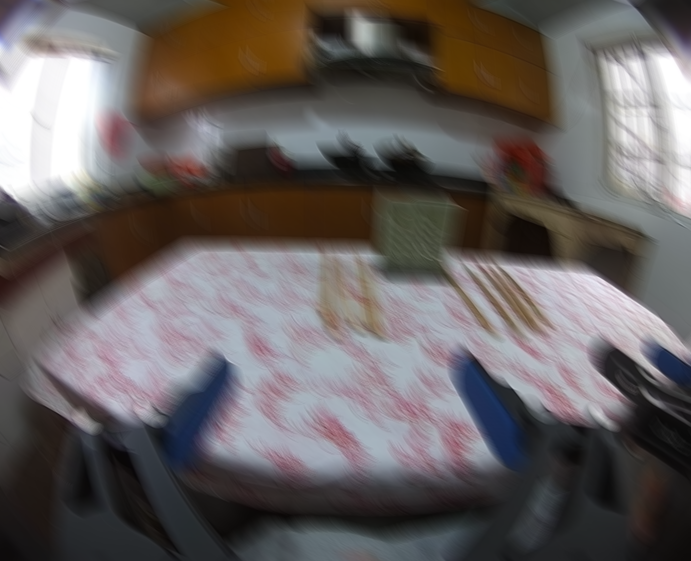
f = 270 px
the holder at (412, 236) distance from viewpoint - 45 centimetres.
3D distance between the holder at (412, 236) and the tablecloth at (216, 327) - 34 centimetres.
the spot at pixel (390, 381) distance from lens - 24 centimetres.
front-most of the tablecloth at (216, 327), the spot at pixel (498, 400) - The spot at pixel (498, 400).
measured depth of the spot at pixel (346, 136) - 192 centimetres.
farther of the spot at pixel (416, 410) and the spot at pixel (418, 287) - The spot at pixel (418, 287).
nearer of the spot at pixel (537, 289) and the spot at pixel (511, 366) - The spot at pixel (511, 366).
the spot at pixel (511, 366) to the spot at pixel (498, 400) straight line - 23 centimetres.
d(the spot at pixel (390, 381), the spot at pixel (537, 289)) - 42 centimetres.
